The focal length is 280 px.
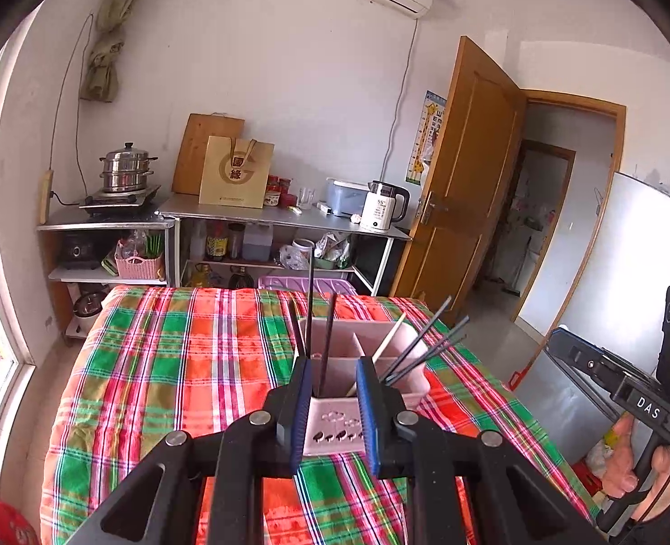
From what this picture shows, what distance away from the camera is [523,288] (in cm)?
342.9

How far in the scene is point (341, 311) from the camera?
0.617 m

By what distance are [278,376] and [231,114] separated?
1.421 m

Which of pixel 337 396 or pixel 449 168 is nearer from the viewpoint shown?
pixel 337 396

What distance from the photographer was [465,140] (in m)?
1.297

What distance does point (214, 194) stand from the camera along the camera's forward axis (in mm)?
1164

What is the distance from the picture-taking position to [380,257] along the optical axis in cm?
148.0

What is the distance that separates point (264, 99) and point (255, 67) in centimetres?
21.1

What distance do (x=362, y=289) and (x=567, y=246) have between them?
2.240 meters

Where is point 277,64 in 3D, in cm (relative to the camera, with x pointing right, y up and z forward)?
(-31.7, 116.8, 120.6)

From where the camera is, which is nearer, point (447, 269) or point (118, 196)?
point (118, 196)

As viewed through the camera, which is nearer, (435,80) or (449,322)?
(435,80)

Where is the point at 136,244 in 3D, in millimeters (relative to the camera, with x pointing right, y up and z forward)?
(-869, 141, 986)

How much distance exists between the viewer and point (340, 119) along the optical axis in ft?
4.819

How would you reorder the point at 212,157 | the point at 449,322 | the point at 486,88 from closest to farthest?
the point at 212,157, the point at 486,88, the point at 449,322

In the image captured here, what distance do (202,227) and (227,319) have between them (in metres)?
1.015

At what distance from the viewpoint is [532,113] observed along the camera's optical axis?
2.231 meters

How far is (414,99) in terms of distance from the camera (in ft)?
5.015

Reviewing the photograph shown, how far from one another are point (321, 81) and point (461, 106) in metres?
0.790

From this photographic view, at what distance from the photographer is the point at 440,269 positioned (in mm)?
1678

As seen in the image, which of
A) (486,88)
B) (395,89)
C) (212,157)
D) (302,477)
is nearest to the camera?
(302,477)

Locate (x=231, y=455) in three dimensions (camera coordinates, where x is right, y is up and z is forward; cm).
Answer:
(-2.6, -4.5, 5.5)

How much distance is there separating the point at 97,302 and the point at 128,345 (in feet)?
3.601
